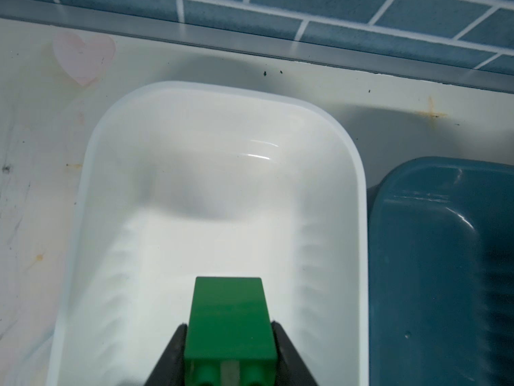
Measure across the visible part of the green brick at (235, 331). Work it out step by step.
Physical size ≈ 3.0 cm
Edge pixels: (187, 331), (272, 331)
Size in pixels = 272 − 187 = 85 px
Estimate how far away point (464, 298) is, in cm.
19.9
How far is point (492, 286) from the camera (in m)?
0.194
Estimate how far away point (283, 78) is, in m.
0.219
